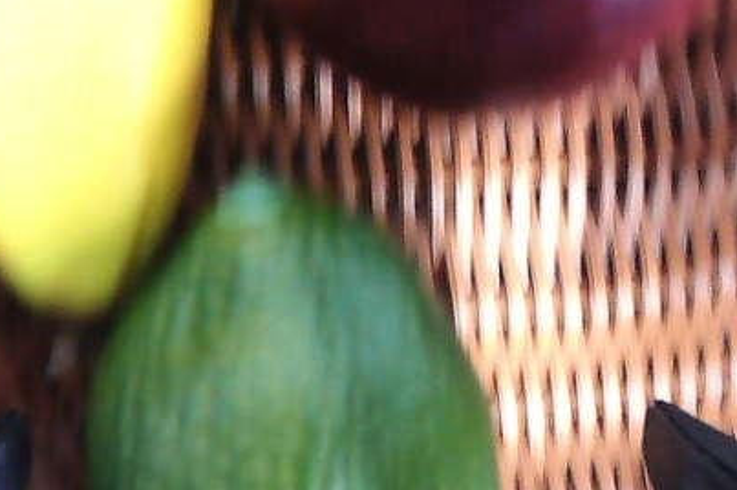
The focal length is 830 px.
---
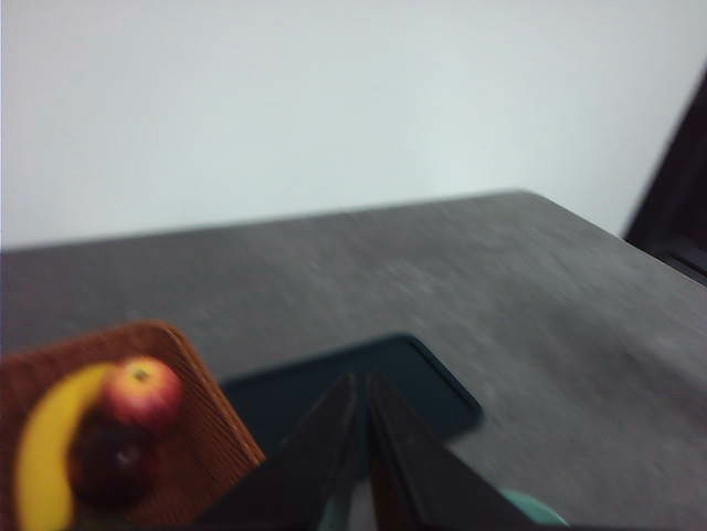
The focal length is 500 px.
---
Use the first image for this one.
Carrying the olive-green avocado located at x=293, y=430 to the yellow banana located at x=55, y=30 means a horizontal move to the left in the frame.
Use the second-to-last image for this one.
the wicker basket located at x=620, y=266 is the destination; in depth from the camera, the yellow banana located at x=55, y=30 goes farther
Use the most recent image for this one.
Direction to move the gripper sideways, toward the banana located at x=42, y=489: left.
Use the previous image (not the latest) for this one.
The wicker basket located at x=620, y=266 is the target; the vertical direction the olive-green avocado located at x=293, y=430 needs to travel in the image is up.
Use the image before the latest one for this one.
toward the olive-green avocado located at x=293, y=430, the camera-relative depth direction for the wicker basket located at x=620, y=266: closer
